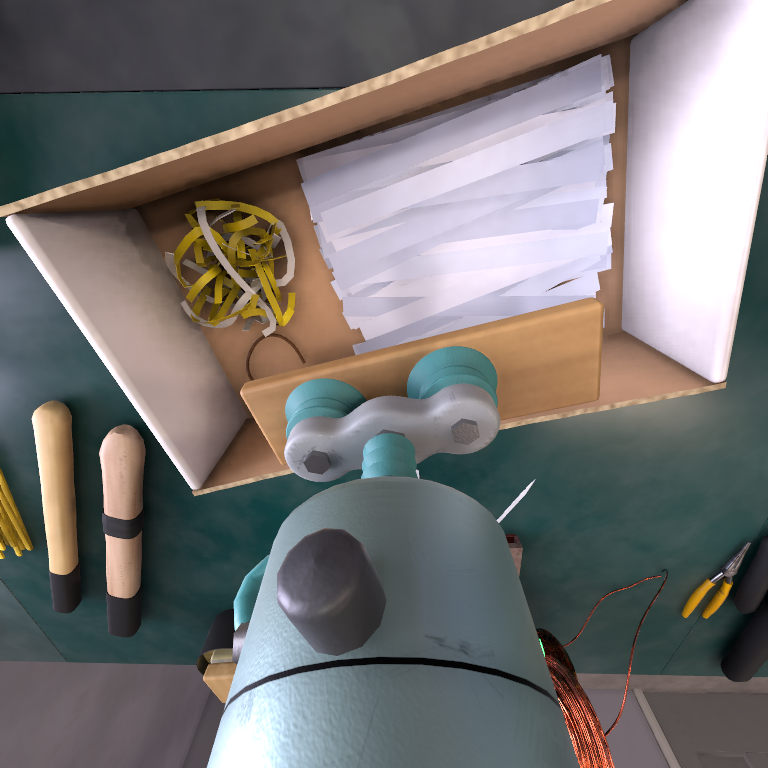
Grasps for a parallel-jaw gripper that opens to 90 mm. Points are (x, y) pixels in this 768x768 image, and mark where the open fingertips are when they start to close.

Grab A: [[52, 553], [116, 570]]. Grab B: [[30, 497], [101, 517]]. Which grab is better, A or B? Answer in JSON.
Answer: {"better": "B", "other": "off_balance"}

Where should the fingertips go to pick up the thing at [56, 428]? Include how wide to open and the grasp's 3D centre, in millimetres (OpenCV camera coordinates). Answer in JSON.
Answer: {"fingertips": [[32, 516], [102, 536]], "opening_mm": 59, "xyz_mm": [-282, 128, 318]}

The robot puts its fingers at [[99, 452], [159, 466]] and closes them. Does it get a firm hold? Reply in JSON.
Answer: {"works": false, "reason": "off_balance"}

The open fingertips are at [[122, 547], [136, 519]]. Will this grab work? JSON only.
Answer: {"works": false, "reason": "too_narrow"}

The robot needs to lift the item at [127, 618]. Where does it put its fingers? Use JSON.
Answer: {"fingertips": [[103, 535], [155, 547]]}

